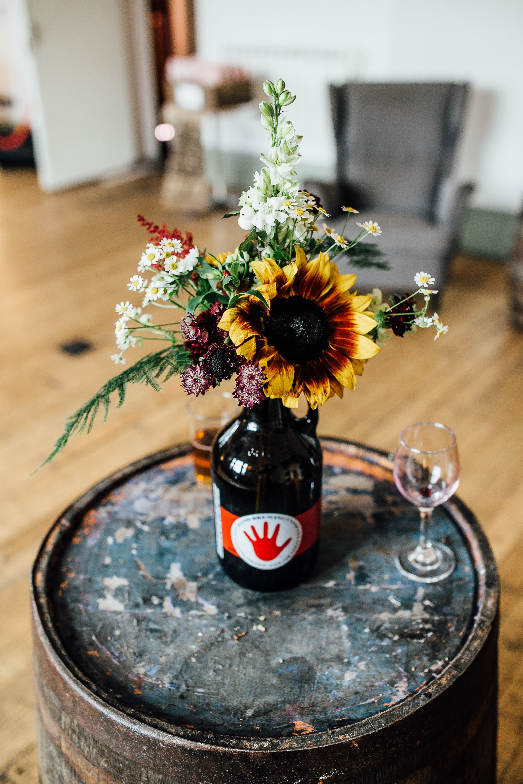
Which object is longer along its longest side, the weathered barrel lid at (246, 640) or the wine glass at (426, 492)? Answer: the weathered barrel lid
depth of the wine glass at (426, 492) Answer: 118.7 cm
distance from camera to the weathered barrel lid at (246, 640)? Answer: 111.5 cm
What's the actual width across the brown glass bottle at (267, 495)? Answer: 11.9 cm
